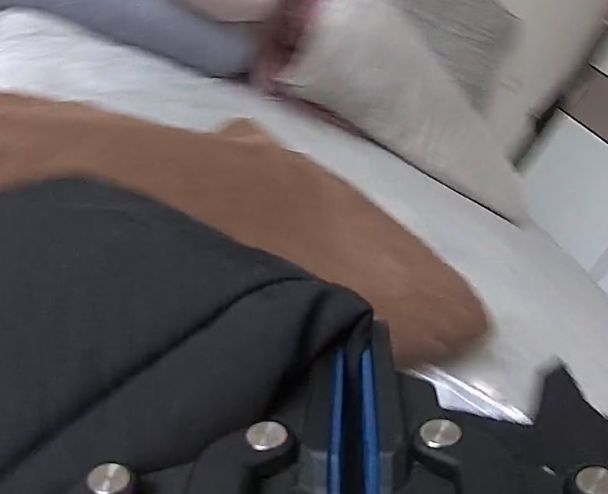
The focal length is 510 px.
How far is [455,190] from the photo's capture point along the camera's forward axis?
51.17 inches

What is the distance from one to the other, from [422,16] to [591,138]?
1.088 m

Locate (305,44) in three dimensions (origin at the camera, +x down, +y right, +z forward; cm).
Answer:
(-42.7, -0.3, 101.2)

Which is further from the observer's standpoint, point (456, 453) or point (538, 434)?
point (538, 434)

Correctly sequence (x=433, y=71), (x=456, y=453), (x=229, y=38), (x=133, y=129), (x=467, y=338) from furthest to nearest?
1. (x=433, y=71)
2. (x=229, y=38)
3. (x=467, y=338)
4. (x=133, y=129)
5. (x=456, y=453)

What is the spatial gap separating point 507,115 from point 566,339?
1713mm

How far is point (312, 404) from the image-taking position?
0.311 ft

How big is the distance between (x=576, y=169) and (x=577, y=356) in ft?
5.608

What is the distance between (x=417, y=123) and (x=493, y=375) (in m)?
0.816

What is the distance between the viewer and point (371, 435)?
0.282 ft

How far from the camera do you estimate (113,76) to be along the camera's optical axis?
25.27 inches

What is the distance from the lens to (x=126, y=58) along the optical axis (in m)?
0.731

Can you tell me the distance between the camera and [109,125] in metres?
0.381

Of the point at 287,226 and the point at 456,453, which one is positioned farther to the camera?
the point at 287,226

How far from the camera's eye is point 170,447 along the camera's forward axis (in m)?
0.094

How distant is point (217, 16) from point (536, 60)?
5.838ft

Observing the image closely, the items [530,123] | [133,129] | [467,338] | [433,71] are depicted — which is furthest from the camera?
[530,123]

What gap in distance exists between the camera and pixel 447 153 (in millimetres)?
1270

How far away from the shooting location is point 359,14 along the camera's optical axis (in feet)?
3.422

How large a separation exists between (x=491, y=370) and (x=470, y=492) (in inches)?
19.96

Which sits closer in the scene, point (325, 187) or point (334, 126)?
point (325, 187)

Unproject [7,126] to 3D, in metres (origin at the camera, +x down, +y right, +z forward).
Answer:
(-0.085, -0.224, 0.324)

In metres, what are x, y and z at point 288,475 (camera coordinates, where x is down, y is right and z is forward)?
(0.038, -0.003, 0.079)
